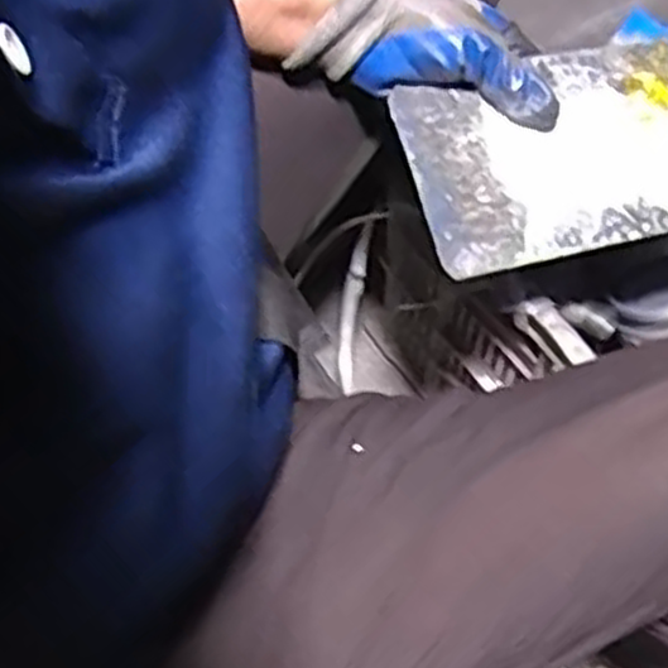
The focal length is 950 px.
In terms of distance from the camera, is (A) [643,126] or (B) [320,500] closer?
(B) [320,500]

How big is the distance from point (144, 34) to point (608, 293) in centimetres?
51.1

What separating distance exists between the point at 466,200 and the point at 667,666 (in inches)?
12.73

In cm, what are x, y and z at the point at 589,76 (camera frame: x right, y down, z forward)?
(15.4, -15.5, 57.8)

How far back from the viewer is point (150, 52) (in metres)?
0.275

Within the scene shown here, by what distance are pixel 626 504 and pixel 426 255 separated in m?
0.420

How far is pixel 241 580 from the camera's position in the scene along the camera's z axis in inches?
14.97

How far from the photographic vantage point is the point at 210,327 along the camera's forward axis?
26.3 cm

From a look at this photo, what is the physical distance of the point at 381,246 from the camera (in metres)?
0.827

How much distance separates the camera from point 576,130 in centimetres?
57.0

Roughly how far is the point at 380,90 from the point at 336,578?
28.4cm

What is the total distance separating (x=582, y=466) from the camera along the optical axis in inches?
15.30

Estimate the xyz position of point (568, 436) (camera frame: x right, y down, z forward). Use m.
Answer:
(0.098, 0.043, 0.394)

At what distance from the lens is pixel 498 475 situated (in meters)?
0.394

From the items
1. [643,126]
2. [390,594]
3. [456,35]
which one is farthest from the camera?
[643,126]

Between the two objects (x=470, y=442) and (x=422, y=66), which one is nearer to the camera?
(x=470, y=442)

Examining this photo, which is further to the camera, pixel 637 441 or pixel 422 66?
pixel 422 66

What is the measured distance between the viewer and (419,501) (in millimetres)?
392

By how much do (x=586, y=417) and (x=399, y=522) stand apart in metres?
0.090

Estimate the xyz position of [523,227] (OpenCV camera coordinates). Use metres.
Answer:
(0.106, -0.059, 0.536)

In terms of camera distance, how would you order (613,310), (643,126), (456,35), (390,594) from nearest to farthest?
(390,594) < (456,35) < (643,126) < (613,310)

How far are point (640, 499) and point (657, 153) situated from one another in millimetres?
279

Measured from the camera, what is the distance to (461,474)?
39.6cm
